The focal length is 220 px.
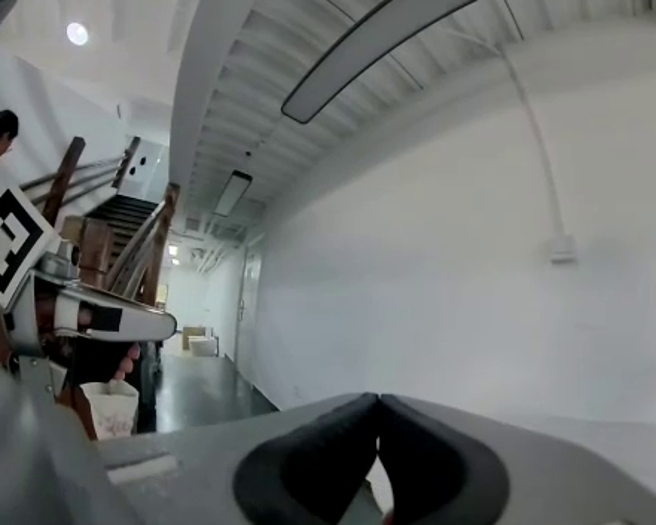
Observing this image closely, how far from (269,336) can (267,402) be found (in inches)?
30.13

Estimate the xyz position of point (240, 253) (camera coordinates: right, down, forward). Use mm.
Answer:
(-1729, -188, 4440)

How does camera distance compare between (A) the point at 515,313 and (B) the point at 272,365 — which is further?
(B) the point at 272,365

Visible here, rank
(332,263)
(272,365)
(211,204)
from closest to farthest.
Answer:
1. (332,263)
2. (272,365)
3. (211,204)

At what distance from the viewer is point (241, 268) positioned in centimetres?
410.5

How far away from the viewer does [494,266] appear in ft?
2.320

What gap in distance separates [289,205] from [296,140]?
802 millimetres

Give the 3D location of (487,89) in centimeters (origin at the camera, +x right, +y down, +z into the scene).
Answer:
(77.5, -95.3, 84.4)

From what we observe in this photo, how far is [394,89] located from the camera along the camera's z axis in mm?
1351

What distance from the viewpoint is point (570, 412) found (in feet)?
1.156

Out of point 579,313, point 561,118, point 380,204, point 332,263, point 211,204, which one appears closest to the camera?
point 579,313

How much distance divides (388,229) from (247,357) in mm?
2899

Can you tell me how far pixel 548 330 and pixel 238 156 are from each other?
2913 millimetres

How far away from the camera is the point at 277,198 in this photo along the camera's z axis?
3.160m

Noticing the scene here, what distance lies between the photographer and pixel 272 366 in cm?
227.9

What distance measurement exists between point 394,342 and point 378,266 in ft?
1.427

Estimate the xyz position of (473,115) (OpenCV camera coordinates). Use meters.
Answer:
(0.701, -0.789, 0.893)

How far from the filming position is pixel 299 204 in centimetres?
240.9

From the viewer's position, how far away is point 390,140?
1.391 meters

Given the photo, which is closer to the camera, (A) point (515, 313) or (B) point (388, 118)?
(A) point (515, 313)

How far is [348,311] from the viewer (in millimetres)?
1390

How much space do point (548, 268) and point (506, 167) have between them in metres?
0.470

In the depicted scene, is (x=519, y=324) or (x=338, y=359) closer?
(x=519, y=324)
